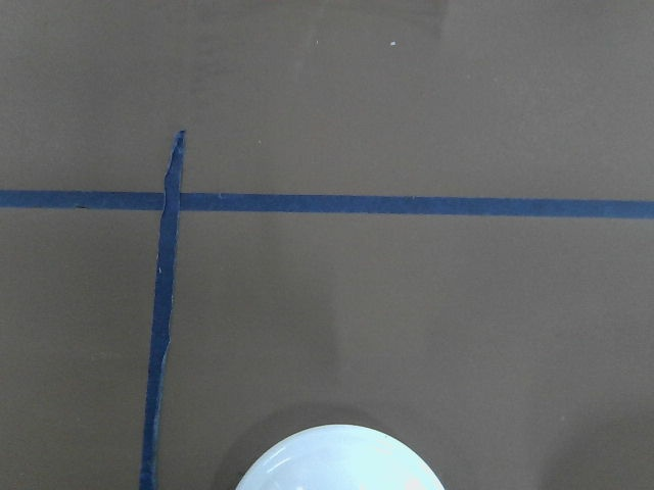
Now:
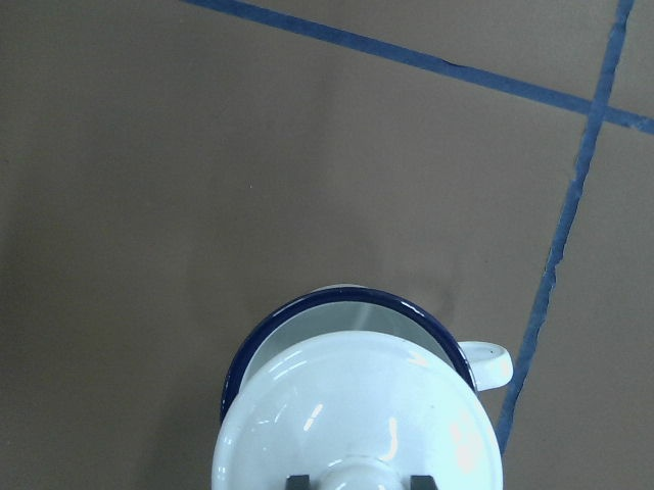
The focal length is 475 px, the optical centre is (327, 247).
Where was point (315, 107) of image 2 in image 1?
[606, 299]
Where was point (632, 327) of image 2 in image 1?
out of view
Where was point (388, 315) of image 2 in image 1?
out of view
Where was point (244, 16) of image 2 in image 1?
[488, 214]
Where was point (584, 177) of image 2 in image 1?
out of view
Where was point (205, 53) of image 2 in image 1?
[457, 269]
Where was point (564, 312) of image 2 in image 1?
out of view
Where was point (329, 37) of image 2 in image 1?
[593, 212]
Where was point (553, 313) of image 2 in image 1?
out of view
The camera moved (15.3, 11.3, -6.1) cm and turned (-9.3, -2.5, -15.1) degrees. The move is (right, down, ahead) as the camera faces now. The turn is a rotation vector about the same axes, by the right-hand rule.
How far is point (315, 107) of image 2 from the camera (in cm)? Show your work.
Same point in image 1: (606, 299)
Lens distortion: small
With the camera's turn undone = (606, 299) rotated by (9.3, 2.5, 15.1) degrees = (616, 297)
Parallax in x = 616 - 315 = 301 px
Pixels from centre = 616 - 327 = 289 px
Depth = (focal length × move right - pixels from centre × move ahead) / parallax = (475 × 15.3 - 289 × (-6.1)) / 301 = (7267.5 - (-1762.9)) / 301 = 9030.4 / 301 = 30.0 cm
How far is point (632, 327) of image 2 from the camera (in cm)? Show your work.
Same point in image 1: out of view, so can't triangulate
Depth ≈ 29.7 cm
